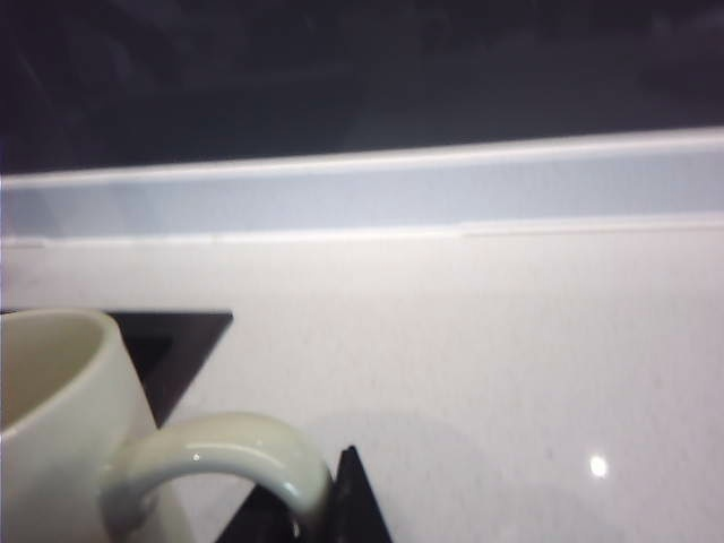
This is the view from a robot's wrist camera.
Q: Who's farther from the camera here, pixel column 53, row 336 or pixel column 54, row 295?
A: pixel column 54, row 295
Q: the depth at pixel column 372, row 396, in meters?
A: 0.243
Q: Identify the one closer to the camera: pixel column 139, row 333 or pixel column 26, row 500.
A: pixel column 26, row 500
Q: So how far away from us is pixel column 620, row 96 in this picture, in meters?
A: 0.339
